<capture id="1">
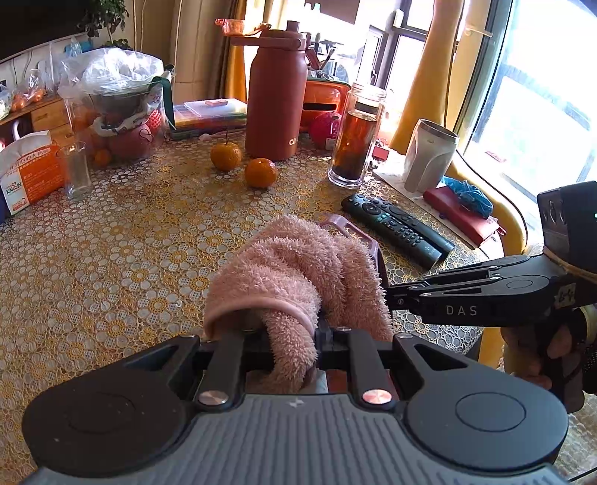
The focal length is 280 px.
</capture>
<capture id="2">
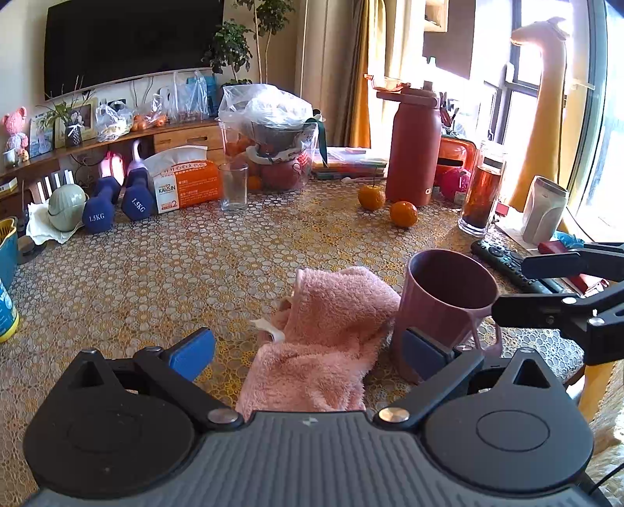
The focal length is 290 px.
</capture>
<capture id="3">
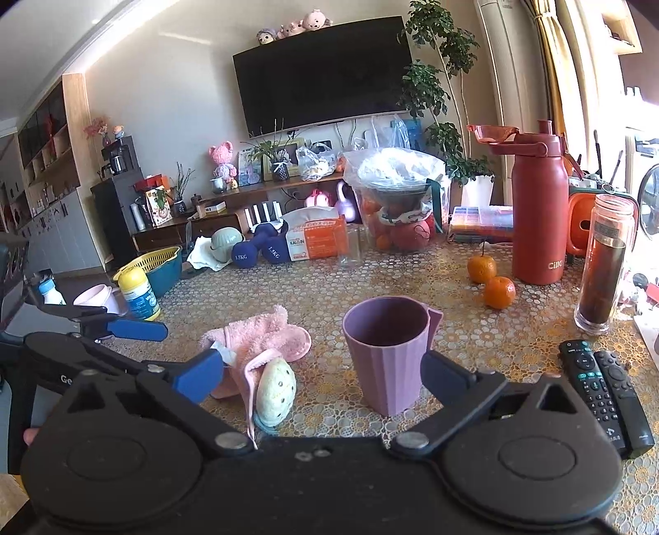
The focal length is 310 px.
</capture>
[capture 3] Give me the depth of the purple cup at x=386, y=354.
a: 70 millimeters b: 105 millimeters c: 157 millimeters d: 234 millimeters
d
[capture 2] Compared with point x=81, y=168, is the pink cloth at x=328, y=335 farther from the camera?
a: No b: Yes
a
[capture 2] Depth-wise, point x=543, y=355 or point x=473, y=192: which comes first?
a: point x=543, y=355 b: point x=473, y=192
a
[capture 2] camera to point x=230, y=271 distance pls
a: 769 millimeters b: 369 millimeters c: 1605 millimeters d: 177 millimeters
b
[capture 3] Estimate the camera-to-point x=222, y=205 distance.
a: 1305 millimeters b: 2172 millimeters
b
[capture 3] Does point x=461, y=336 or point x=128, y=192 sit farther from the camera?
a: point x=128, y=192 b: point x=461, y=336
a
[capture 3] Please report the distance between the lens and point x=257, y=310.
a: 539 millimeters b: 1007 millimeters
a
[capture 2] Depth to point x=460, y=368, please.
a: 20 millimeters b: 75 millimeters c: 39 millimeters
b
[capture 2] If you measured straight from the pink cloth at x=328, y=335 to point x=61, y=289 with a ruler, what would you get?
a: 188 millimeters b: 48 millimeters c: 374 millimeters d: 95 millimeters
c
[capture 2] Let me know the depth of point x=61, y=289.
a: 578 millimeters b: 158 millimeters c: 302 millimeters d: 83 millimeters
c
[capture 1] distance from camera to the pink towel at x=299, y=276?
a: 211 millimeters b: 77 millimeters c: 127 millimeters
c
